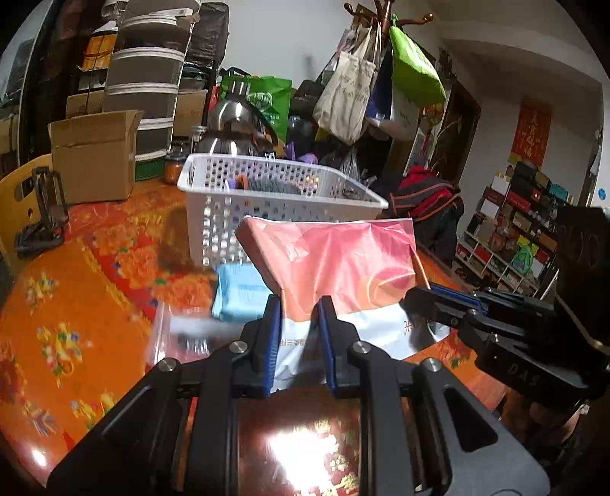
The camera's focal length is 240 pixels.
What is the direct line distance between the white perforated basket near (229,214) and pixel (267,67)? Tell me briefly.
About 1.425 m, straight-line.
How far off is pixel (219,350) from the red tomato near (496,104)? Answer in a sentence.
I can't see the red tomato here.
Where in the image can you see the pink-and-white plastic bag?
(336,260)
